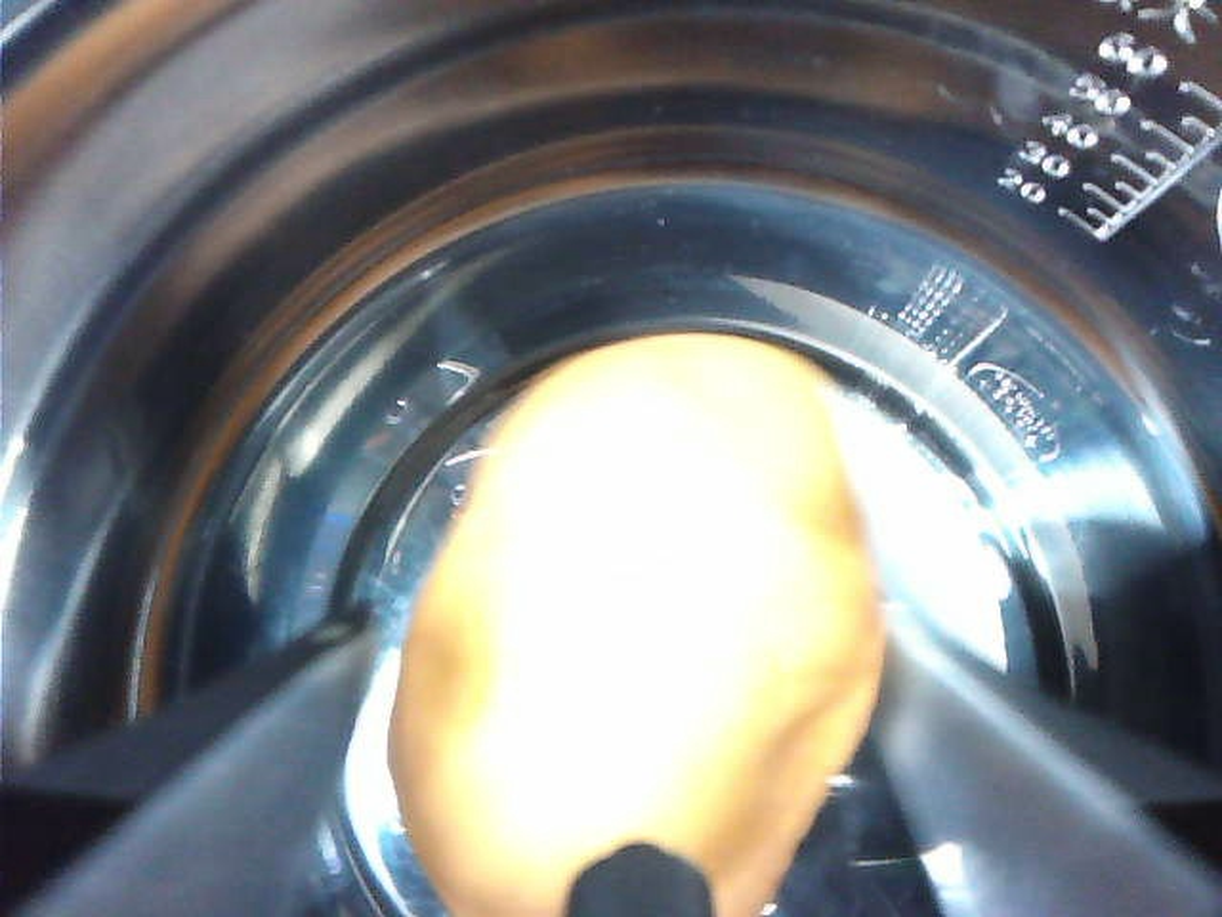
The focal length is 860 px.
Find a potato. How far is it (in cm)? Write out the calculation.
Position in the image: (640, 612)
Edges: (636, 341), (636, 843)
Apparent size = 843 - 341 = 502 px
Real size ≈ 5.6 cm
Distance from the camera = focal length * real size / apparent size = 860 * 5.6 / 502 = 9.6 cm
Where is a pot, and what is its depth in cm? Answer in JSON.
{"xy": [174, 287], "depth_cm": 12.8}
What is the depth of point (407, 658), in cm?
9.8
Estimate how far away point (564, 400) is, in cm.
10.1
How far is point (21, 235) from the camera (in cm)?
10.7
